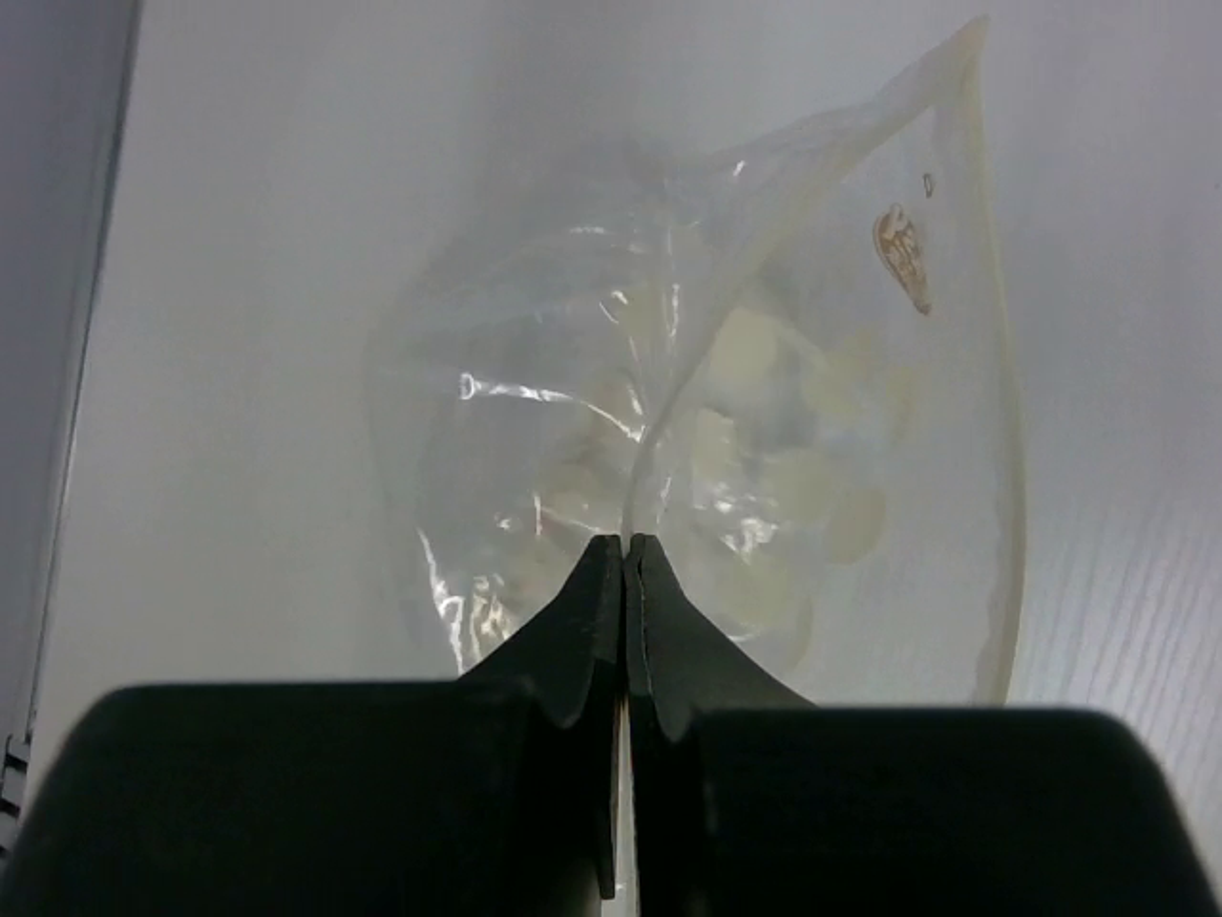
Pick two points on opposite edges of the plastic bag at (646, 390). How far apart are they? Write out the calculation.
Real span: about 26.9 cm
Opposite edges: (370, 415), (1009, 359)
Span in pixels = sqrt((1009 - 370)^2 + (415 - 359)^2) = 641 px
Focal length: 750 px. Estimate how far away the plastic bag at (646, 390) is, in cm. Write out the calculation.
Depth = focal length * real span / span in pixels = 750 * 26.9 / 641 = 31.5 cm
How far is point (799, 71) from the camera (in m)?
0.284
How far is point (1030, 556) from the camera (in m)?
0.266
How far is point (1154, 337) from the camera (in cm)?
25.2
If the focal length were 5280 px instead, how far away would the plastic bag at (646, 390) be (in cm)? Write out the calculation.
Depth = focal length * real span / span in pixels = 5280 * 26.9 / 641 = 221.6 cm
